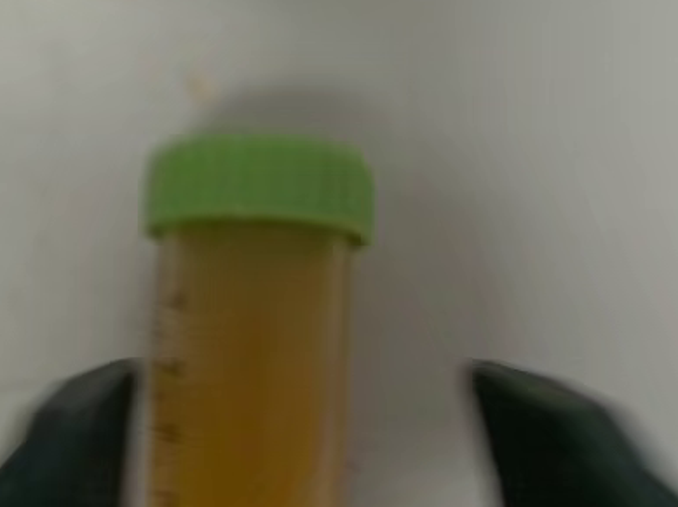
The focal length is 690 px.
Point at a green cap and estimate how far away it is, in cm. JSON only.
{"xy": [312, 182], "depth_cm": 9.4}
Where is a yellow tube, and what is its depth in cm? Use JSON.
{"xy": [246, 385], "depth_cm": 9.3}
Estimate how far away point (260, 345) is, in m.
0.093
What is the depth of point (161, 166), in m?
0.099
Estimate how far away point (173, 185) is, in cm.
9.6
